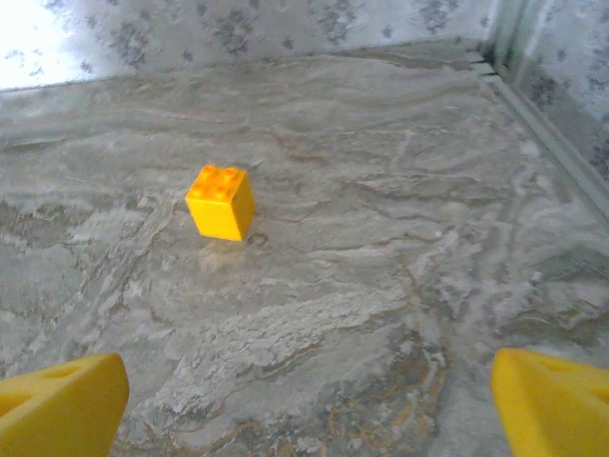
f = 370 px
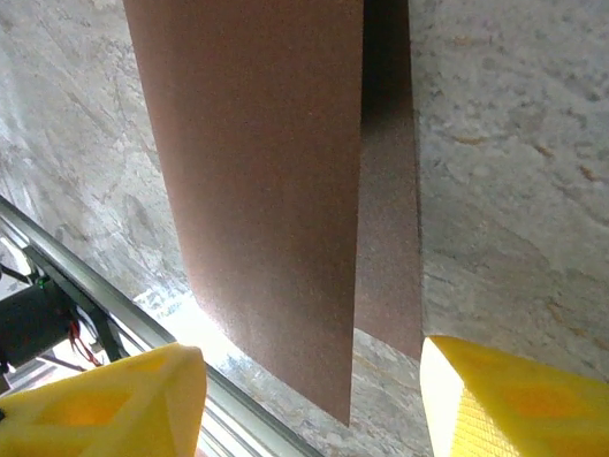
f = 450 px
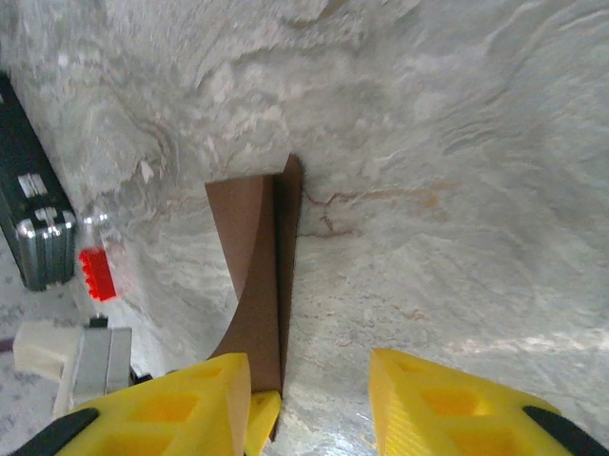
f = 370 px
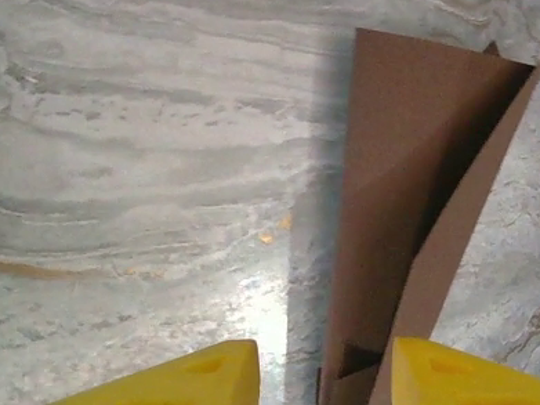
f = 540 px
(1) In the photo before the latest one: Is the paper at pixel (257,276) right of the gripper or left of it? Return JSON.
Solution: {"result": "left"}
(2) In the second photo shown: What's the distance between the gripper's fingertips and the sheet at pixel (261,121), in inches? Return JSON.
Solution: {"result_in": 2.2}
